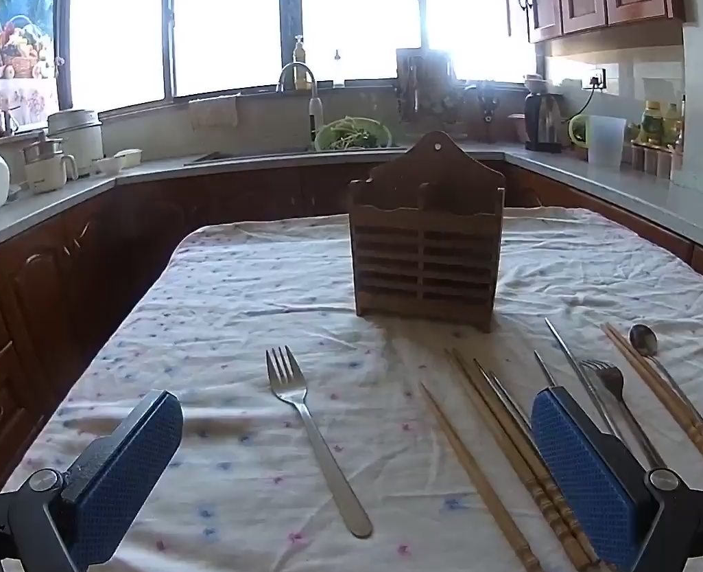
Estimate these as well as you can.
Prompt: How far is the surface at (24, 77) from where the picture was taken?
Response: 1.43 metres.

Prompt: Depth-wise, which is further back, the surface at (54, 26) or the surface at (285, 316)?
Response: The surface at (54, 26).

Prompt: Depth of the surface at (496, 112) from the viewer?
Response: 1.70 metres.

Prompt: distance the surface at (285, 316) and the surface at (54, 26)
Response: 2.44 metres.

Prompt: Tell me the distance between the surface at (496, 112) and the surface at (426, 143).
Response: 1.53 metres.

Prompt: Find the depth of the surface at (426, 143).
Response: 0.42 metres.

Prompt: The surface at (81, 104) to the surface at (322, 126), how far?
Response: 1.46 metres.

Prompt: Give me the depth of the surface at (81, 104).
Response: 1.88 metres.

